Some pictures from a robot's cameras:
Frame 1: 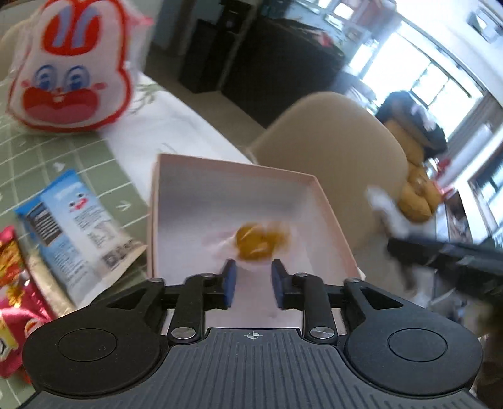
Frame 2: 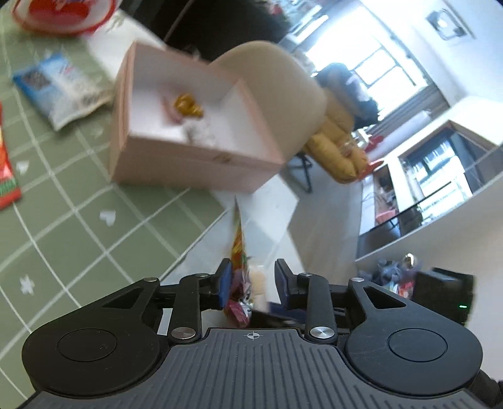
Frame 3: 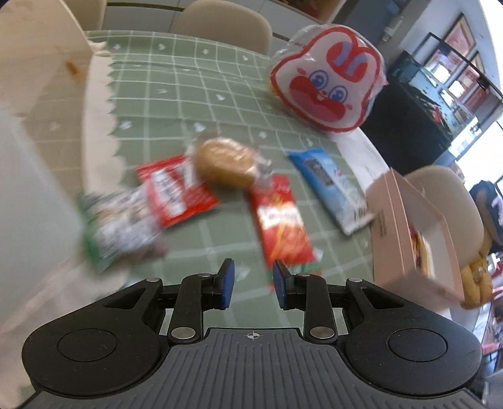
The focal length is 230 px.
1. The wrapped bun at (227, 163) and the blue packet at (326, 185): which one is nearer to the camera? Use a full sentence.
Of the wrapped bun at (227, 163) and the blue packet at (326, 185), the lower depth value goes to the wrapped bun.
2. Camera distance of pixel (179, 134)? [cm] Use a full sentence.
From where the picture was taken, pixel (179, 134) is about 27.5 centimetres away.
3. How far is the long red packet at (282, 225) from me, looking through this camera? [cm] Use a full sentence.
The camera sees the long red packet at (282, 225) at a depth of 25.1 centimetres.
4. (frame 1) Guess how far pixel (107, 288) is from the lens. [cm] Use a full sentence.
The camera depth at pixel (107, 288) is 16.7 centimetres.
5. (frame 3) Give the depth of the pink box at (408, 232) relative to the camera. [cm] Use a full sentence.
The z-distance from the camera to the pink box at (408, 232) is 25.2 centimetres.
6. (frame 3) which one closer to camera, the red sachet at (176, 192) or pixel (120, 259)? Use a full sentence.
Of the two, the red sachet at (176, 192) and pixel (120, 259), the one nearest the camera is pixel (120, 259).
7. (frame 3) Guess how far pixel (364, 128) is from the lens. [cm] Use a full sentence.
The picture puts pixel (364, 128) at a depth of 211.2 centimetres.
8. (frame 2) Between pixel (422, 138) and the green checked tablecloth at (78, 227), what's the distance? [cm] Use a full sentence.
Between pixel (422, 138) and the green checked tablecloth at (78, 227), the distance is 407.1 centimetres.
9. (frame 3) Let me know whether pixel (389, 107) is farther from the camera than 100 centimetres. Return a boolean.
true
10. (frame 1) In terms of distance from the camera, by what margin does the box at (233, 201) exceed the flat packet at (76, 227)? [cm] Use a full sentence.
The camera's distance to the box at (233, 201) is greater than its distance to the flat packet at (76, 227) by 10.8 centimetres.
